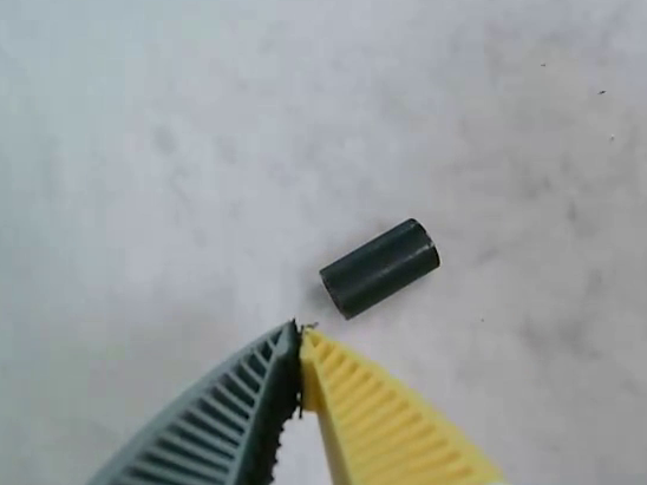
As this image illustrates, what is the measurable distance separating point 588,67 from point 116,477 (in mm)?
205

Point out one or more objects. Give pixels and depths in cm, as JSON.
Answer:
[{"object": "bench", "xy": [134, 141], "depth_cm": 20.2}, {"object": "loose black sleeve", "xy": [380, 268], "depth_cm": 16.7}]

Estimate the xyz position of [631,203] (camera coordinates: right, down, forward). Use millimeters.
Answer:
(106, -13, 182)

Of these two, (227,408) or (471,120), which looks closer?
(227,408)

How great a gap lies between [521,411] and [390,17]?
0.155m

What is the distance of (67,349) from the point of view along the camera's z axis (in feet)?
0.583

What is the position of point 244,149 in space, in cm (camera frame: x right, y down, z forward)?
(-2.9, -3.5, 19.9)

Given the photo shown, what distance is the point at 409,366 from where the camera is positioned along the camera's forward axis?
6.67 inches

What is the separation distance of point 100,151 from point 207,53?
0.057m

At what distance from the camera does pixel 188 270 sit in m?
0.184

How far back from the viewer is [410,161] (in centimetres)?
19.3

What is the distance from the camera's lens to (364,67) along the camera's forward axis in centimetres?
20.7

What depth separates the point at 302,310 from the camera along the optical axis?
0.178 meters

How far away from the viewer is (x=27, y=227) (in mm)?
193

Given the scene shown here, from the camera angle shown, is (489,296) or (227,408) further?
(489,296)

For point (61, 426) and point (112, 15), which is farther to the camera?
point (112, 15)

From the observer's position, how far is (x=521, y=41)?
207 millimetres

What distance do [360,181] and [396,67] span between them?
0.050 meters
